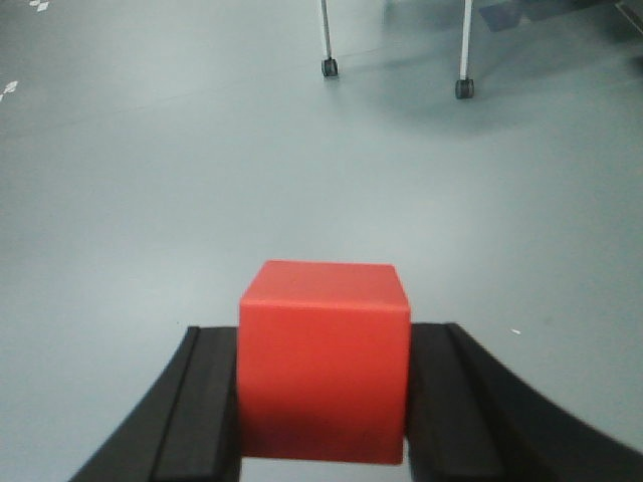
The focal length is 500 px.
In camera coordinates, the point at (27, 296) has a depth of 1.58 metres.
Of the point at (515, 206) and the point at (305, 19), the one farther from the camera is the point at (305, 19).
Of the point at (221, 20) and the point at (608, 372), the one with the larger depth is the point at (221, 20).
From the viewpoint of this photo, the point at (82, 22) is 2.59 metres away.
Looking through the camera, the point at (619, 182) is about 1.25 metres away.
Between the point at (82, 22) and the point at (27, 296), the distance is 1.66 metres.
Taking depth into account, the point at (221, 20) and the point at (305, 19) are 0.43 metres apart.
